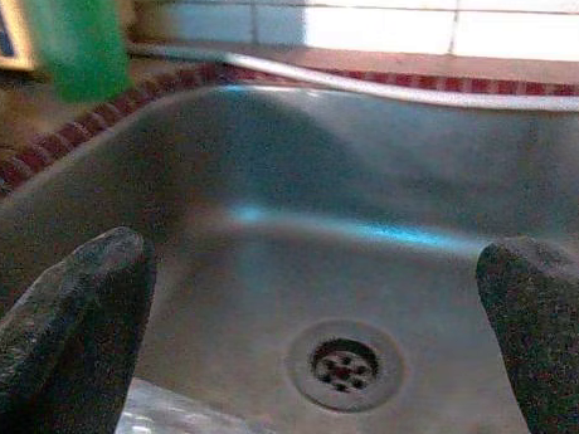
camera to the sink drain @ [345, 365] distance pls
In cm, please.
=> Measured from the camera, the sink drain @ [345, 365] is 37.1 cm away.
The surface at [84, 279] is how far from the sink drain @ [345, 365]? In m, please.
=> The vector from the sink drain @ [345, 365] to the surface at [84, 279] has a length of 0.322 m.
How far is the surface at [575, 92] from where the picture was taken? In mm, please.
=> The z-distance from the camera to the surface at [575, 92] is 369 mm.
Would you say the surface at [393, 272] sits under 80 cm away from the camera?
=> Yes.
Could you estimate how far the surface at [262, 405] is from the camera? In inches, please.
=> From the viewpoint of this photo, the surface at [262, 405] is 13.4 in away.
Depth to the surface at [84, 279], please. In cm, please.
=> From where the picture was taken, the surface at [84, 279] is about 7.3 cm away.
